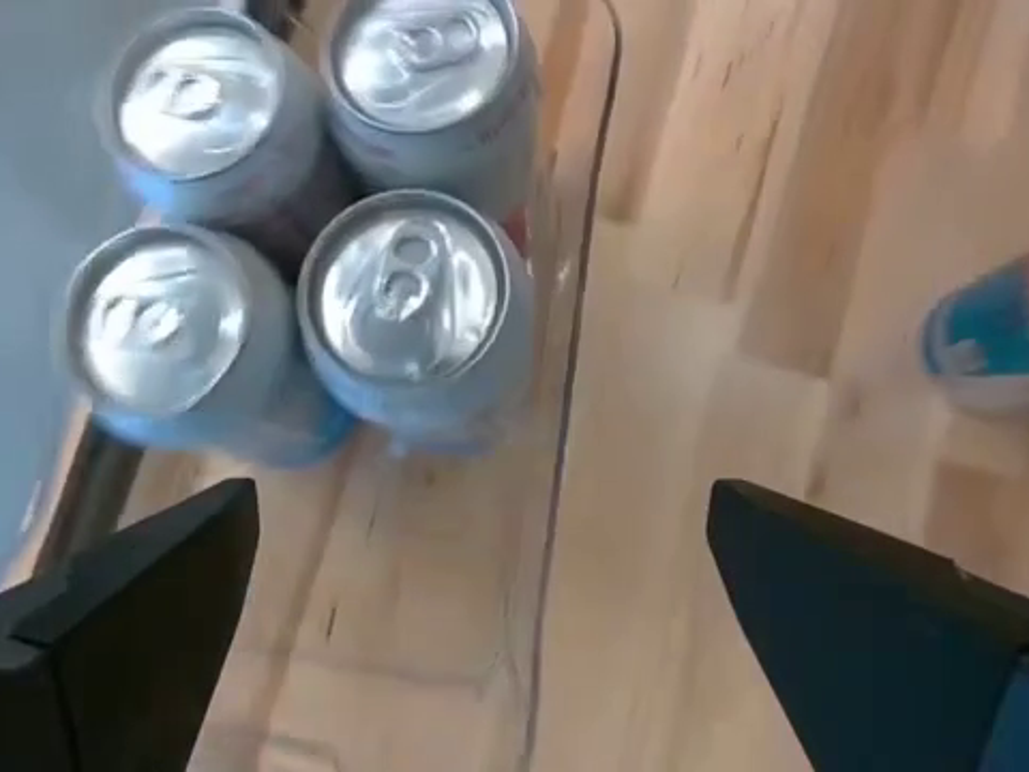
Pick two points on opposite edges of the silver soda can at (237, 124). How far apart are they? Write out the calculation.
True span ≈ 5.9 cm
Edges: (169, 219), (291, 50)
Apparent span = √((291 - 169)² + (219 - 50)²) = 208 px
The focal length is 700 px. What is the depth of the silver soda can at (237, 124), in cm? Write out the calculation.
Distance = focal length · true span / apparent span = 700 · 5.9 / 208 = 19.9 cm
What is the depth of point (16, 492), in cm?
124.3
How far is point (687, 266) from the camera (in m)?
0.294
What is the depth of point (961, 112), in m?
0.289
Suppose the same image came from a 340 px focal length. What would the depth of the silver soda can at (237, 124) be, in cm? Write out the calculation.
Distance = focal length · true span / apparent span = 340 · 5.9 / 208 = 9.6 cm
